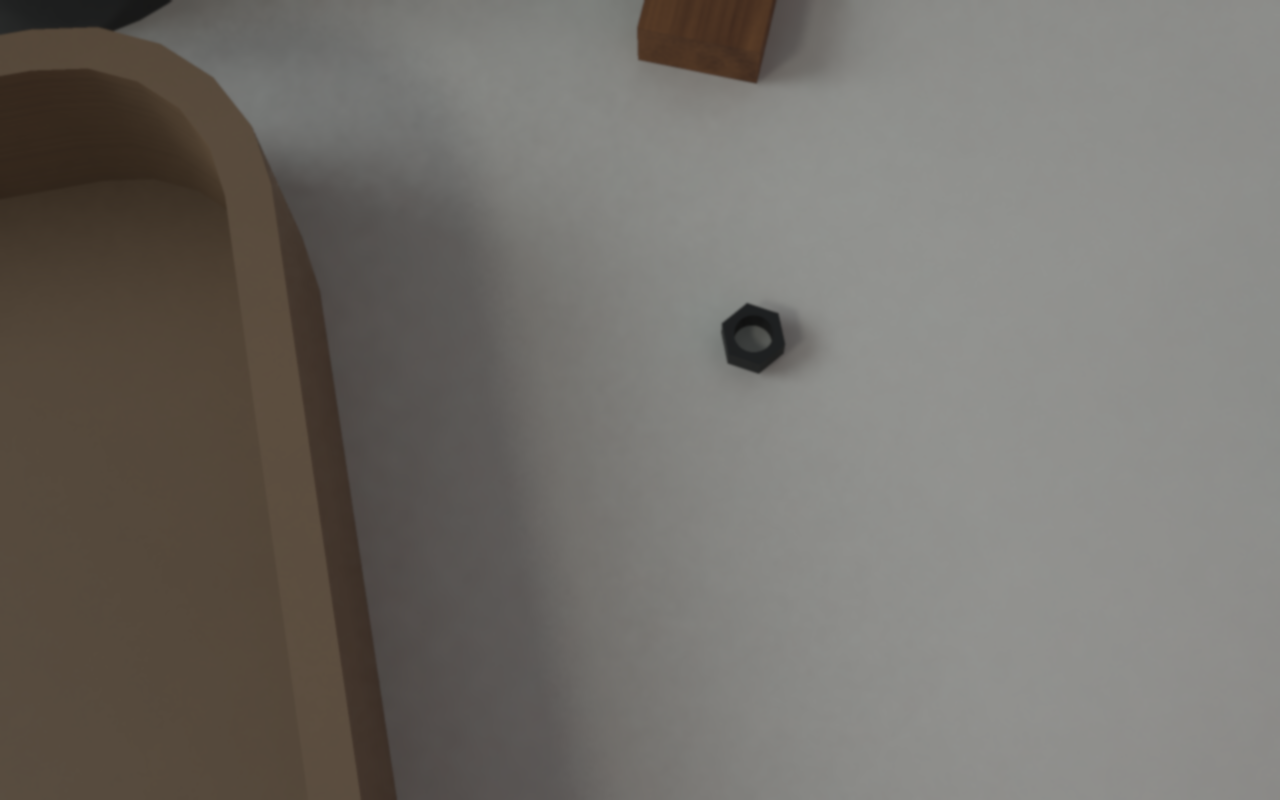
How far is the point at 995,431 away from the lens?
12.82 inches

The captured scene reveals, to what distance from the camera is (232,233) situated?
291 millimetres

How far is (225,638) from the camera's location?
1.029ft

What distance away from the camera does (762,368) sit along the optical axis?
0.33 meters

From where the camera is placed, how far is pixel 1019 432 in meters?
0.33

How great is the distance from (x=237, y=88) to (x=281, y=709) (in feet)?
0.36

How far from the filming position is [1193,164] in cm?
34.0

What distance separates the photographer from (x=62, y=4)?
33.8 centimetres

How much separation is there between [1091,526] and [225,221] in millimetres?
153

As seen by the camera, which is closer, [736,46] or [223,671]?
[223,671]

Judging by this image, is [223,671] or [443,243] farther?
[443,243]

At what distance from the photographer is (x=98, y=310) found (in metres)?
0.33

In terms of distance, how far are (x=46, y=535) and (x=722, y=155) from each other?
12.9 centimetres

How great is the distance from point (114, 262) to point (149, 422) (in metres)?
0.03

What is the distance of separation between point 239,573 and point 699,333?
85 millimetres

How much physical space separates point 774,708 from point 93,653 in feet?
0.35

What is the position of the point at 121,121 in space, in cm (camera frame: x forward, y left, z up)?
(31.7, 8.3, 4.5)

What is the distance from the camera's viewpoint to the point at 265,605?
1.034 feet

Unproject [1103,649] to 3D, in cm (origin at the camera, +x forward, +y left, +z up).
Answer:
(31.4, -7.4, -4.0)

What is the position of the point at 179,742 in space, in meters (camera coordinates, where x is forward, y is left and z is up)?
(0.308, 0.072, -0.054)

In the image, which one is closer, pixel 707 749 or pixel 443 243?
pixel 707 749
